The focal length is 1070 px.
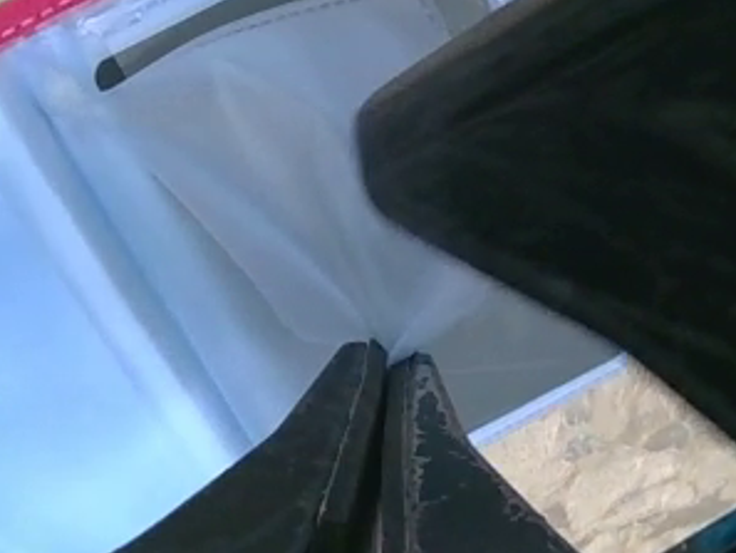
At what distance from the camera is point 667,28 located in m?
0.066

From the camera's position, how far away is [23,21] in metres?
0.149

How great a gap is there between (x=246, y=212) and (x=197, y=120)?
0.65 inches

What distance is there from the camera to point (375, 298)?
0.584ft

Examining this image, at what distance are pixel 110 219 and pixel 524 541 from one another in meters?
0.098

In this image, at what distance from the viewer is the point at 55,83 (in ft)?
0.501

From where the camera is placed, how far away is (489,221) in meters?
0.089

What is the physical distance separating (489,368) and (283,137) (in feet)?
0.191

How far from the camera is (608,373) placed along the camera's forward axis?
0.205 m

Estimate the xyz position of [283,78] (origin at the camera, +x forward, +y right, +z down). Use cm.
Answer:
(15.9, -1.2, -3.0)

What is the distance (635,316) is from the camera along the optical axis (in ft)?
0.275

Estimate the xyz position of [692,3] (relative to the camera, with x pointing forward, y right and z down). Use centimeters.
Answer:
(6.4, 2.0, -1.7)

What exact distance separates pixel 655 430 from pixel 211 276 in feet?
0.325

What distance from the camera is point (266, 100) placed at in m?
0.160

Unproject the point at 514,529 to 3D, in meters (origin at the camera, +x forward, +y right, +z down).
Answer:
(0.087, 0.012, 0.020)

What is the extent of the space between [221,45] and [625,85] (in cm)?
9.5

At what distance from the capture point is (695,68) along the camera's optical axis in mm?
67
